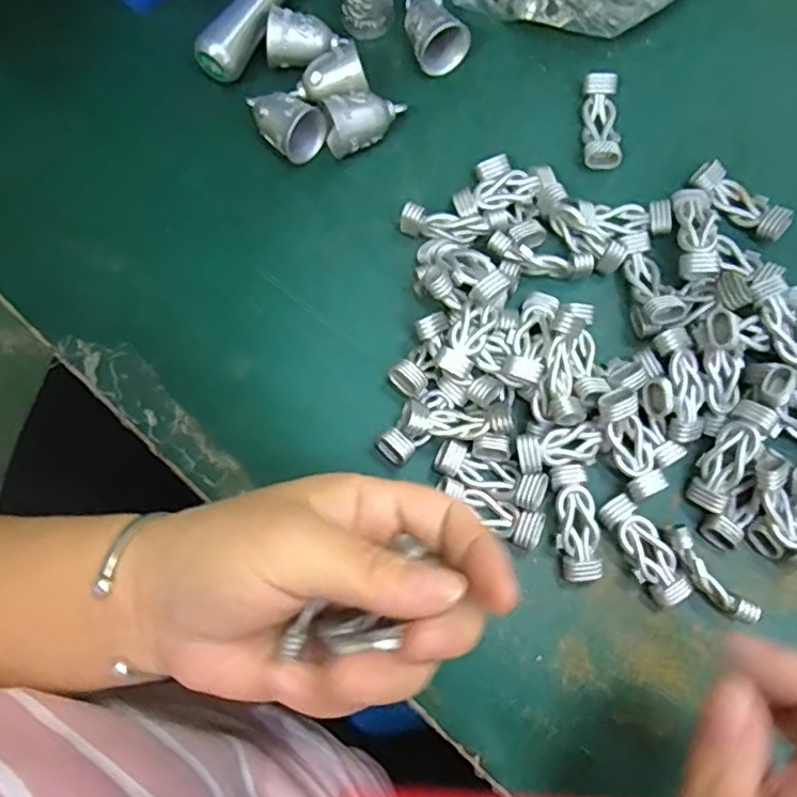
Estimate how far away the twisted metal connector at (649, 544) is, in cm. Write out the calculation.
Opposite edges: (611, 499), (679, 603)
True size: about 5.0 cm
Size in pixels = sqrt((679 - 611)^2 + (603 - 499)^2) = 124 px
Focal length: about 640 px
Distance from the camera = focal length * true size / size in pixels = 640 * 5.0 / 124 = 25.8 cm
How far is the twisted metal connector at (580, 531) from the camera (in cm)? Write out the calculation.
Opposite edges: (572, 464), (581, 583)
True size: about 4.9 cm
Size in pixels = sqrt((581 - 572)^2 + (583 - 464)^2) = 119 px
Distance from the camera = focal length * true size / size in pixels = 640 * 4.9 / 119 = 26.4 cm
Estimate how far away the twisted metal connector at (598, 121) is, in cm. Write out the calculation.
Opposite edges: (597, 71), (602, 171)
True size: about 4.5 cm
Size in pixels = sqrt((602 - 597)^2 + (171 - 71)^2) = 100 px
Distance from the camera = focal length * true size / size in pixels = 640 * 4.5 / 100 = 28.8 cm
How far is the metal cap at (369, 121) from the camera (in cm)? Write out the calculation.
Opposite edges: (322, 105), (406, 105)
True size: about 3.8 cm
Size in pixels = 406 - 322 = 84 px
Distance from the camera = focal length * true size / size in pixels = 640 * 3.8 / 84 = 29.0 cm
